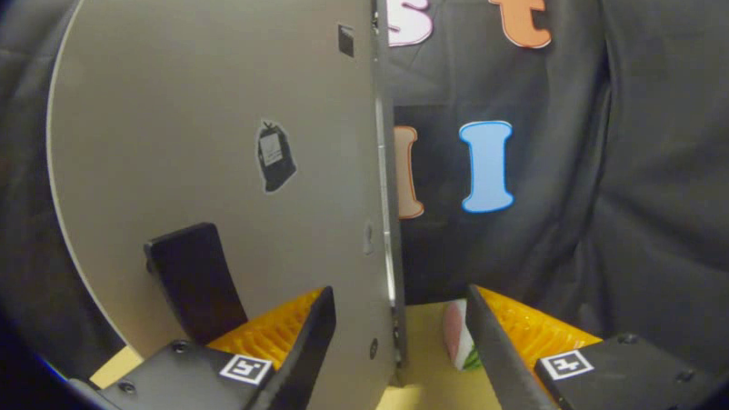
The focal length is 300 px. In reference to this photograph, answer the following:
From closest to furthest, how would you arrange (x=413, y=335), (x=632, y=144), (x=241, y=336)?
1. (x=241, y=336)
2. (x=632, y=144)
3. (x=413, y=335)

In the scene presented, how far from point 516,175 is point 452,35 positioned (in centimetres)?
44.8

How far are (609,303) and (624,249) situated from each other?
0.710 ft

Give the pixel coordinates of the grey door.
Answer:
(208, 136)

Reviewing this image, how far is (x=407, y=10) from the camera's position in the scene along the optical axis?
23.93 inches

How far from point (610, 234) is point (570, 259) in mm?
167

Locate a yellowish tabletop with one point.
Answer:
(426, 409)

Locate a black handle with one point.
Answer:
(194,282)

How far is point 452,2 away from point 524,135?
1.486 feet

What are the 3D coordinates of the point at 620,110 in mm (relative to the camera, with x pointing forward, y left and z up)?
(520, -654, 265)

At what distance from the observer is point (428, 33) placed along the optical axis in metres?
0.619

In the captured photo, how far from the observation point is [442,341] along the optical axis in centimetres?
69.5

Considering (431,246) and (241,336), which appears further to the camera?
(431,246)

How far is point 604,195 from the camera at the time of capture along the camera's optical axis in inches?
24.43

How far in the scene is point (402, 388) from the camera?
56.1cm

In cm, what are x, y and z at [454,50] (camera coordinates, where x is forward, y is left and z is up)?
(62.0, -21.5, 43.8)

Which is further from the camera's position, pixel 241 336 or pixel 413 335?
pixel 413 335

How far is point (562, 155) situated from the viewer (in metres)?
0.627

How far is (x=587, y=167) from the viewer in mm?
628

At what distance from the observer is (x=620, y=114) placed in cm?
52.3
